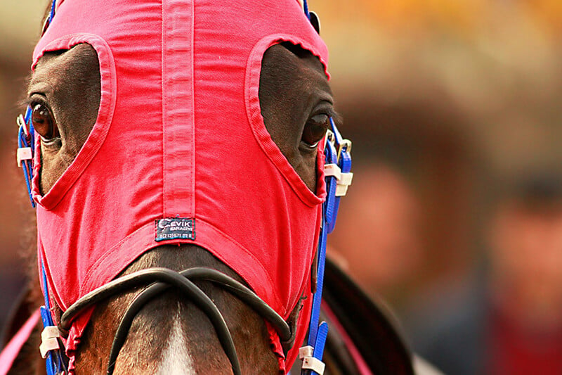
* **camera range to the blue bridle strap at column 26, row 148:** 77.0 cm
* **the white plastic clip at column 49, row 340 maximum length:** 2.4 cm
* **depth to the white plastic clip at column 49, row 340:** 73.7 cm
